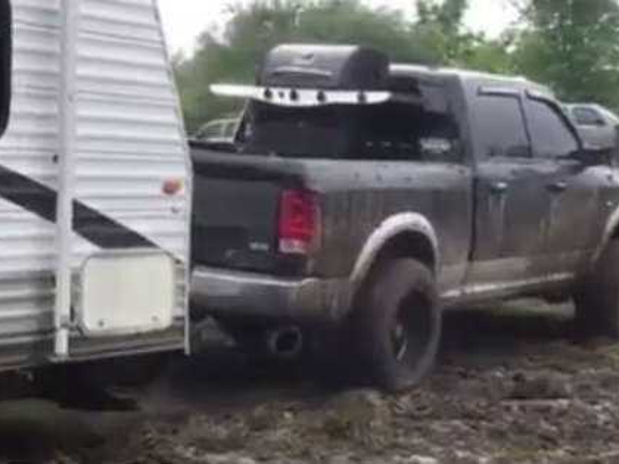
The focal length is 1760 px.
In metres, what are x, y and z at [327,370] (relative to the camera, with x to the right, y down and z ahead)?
(0.10, 0.79, 10.00)

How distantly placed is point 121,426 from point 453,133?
3204mm

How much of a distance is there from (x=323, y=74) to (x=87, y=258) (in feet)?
13.4

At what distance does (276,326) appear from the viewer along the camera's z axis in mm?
9662

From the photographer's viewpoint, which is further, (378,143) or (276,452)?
(378,143)

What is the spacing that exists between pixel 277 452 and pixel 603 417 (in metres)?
2.08

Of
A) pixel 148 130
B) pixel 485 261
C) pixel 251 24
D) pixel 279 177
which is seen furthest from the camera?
pixel 251 24

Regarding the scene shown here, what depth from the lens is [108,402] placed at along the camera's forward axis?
7924 millimetres

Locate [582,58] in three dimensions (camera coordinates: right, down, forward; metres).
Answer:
(8.33, -5.30, 53.94)

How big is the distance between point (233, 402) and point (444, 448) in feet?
5.18

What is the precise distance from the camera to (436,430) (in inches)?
350

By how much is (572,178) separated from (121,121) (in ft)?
16.9

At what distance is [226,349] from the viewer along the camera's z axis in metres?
11.4

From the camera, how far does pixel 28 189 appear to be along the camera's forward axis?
7025 millimetres

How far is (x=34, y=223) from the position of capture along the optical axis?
23.1 feet

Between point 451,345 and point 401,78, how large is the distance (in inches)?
85.1

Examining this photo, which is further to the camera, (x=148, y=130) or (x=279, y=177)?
(x=279, y=177)

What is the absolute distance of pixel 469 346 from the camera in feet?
40.0

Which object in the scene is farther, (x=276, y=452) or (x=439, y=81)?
(x=439, y=81)

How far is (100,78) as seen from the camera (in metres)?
7.38

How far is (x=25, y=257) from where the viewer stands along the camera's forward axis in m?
7.01

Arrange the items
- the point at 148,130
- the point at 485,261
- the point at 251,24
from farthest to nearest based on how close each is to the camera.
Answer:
the point at 251,24, the point at 485,261, the point at 148,130

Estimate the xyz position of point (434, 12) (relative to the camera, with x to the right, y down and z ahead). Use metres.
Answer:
(4.10, -7.24, 58.19)
